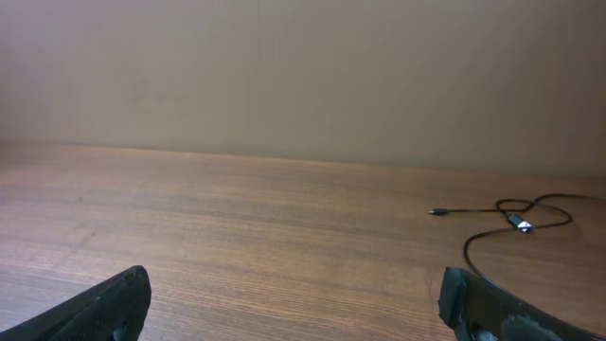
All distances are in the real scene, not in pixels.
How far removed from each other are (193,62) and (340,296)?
1.729 feet

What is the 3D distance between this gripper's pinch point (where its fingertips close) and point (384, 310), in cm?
25.0

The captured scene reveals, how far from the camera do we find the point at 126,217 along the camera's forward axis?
0.463 meters

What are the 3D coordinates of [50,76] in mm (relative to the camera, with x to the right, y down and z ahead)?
(-571, -214, 695)

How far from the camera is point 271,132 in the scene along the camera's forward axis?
2.134 feet

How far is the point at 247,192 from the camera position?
1.724 ft

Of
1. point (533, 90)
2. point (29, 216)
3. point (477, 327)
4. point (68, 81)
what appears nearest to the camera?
point (477, 327)

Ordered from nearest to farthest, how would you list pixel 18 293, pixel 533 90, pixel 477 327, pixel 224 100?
pixel 477 327 < pixel 18 293 < pixel 533 90 < pixel 224 100

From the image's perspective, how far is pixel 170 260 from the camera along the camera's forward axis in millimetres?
377

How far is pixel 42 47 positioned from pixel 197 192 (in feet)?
1.694

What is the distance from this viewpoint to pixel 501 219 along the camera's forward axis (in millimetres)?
440

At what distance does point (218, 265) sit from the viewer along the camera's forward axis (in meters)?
0.367

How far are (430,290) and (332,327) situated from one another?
4.58 inches

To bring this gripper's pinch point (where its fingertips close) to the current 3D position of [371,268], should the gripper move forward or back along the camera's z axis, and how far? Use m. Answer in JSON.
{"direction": "forward", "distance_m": 0.262}

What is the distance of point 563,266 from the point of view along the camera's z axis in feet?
1.157

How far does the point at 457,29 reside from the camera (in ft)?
1.656

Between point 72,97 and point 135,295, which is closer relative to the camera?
point 135,295

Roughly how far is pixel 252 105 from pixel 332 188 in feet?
0.810

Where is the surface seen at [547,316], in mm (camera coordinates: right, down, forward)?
(52, 31, 64)

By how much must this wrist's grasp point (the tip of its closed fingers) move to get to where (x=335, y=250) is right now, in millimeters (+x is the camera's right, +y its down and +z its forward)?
(45, 67, 293)

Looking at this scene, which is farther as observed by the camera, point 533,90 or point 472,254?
point 533,90

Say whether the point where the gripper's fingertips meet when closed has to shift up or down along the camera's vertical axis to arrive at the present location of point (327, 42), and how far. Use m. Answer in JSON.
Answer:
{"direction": "up", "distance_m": 0.265}

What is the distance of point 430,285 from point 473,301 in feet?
0.931

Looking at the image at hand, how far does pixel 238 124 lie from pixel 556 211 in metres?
0.577

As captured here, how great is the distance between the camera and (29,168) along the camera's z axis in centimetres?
63.4

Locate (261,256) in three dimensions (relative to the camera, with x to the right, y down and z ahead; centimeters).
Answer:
(-4.7, 10.7, 38.1)

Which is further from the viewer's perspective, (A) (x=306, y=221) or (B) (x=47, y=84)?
(B) (x=47, y=84)
